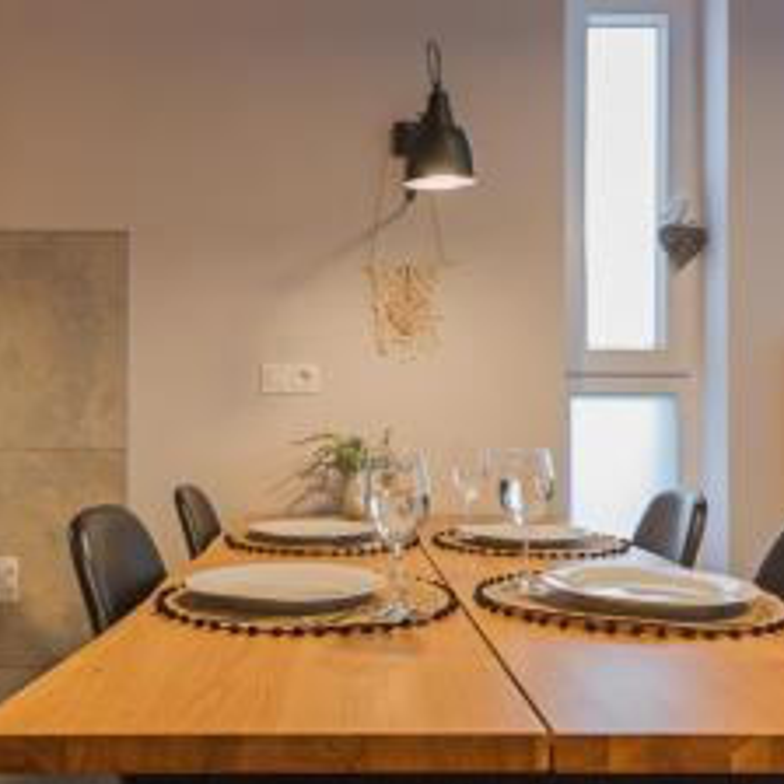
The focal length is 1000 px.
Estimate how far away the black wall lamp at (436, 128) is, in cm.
235.1
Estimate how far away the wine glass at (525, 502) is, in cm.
150.0
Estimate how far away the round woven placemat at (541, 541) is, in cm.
180.3
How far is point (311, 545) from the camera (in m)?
1.82
